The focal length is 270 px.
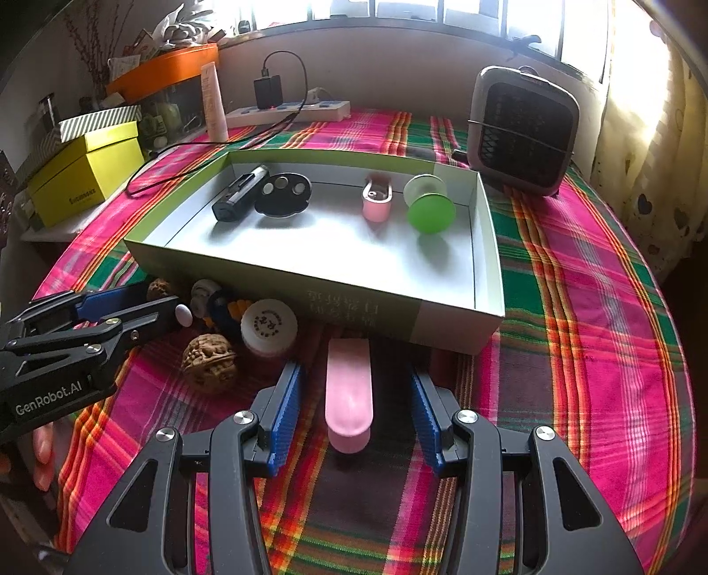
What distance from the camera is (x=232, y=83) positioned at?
1.521 feet

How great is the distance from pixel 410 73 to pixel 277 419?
24.28 inches

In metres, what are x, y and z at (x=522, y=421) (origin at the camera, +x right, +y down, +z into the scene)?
(0.085, 0.062, 0.105)

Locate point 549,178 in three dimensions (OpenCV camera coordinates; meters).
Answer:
(0.208, -0.124, 0.210)

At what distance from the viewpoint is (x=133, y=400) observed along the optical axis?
111 mm

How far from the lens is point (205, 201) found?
22.0cm

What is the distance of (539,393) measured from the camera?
0.113 meters

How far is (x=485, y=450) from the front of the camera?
6.1cm

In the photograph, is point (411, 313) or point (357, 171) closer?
point (411, 313)

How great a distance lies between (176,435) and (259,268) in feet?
0.263

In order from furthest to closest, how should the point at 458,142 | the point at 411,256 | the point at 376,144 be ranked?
the point at 458,142 > the point at 376,144 > the point at 411,256

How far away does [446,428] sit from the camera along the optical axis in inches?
2.84

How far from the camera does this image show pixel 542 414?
10.6 cm

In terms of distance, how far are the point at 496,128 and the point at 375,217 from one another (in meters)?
0.168

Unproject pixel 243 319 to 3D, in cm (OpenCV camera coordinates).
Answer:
(-5.0, 1.0, 11.8)

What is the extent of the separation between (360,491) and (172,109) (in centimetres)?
67.7

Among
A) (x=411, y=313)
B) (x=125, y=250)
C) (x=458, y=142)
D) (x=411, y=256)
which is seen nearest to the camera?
(x=411, y=313)

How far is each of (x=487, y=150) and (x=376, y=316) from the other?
0.232 meters

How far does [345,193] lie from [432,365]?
6.31 inches

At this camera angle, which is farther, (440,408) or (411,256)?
(411,256)

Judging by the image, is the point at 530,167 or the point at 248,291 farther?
the point at 530,167

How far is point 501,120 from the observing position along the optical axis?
7.76 inches

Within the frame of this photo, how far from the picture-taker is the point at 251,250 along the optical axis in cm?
18.1
